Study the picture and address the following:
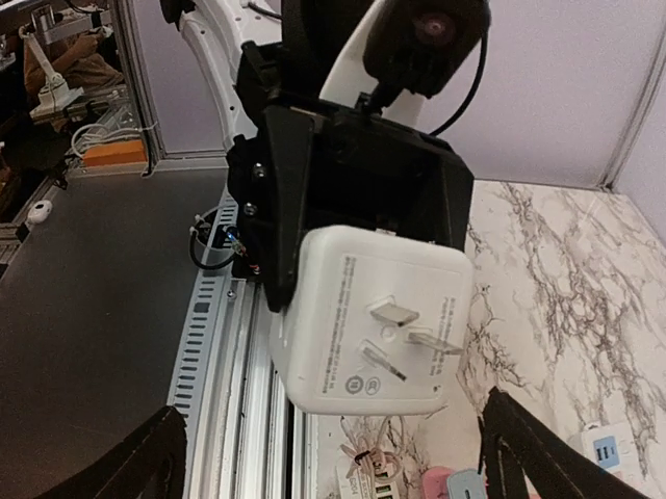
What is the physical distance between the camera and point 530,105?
1.927 ft

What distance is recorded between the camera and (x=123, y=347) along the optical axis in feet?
1.222

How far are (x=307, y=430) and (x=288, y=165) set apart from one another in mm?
283

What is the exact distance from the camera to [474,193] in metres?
0.589

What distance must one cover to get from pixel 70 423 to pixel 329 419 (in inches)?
11.43

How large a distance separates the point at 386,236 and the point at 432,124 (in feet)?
1.932

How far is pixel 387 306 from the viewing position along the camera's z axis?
100mm

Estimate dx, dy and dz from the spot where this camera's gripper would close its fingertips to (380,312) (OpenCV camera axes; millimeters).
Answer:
(15, -33, 6)

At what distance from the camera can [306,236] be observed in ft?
0.368

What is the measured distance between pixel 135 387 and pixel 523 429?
387 millimetres

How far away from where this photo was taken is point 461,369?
36.4 centimetres

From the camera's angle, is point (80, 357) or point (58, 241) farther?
point (58, 241)

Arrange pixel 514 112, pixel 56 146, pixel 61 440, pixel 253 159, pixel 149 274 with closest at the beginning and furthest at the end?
pixel 253 159 < pixel 61 440 < pixel 149 274 < pixel 514 112 < pixel 56 146

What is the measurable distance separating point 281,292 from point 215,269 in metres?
0.372

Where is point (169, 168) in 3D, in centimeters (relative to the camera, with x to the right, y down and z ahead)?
(-29.4, -14.8, 62.8)

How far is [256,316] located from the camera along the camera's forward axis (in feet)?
1.350

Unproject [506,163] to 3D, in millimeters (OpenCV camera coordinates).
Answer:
(385, -177, 684)

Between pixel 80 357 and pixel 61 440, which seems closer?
pixel 61 440

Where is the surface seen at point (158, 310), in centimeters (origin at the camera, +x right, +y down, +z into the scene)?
(-20.7, 7.9, 41.3)

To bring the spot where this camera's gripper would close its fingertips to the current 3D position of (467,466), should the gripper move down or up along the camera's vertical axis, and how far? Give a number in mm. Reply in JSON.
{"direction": "down", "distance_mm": 163}

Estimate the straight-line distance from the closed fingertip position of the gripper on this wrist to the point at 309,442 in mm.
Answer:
257

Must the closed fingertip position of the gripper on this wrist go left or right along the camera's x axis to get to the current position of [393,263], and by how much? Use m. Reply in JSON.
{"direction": "right", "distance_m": 0.019}

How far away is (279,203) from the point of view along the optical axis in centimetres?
12.1

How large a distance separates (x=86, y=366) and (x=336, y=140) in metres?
0.396

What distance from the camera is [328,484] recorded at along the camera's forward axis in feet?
0.925

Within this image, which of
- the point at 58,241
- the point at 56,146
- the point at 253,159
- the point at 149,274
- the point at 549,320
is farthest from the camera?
the point at 56,146

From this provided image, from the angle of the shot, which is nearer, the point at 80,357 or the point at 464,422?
the point at 464,422
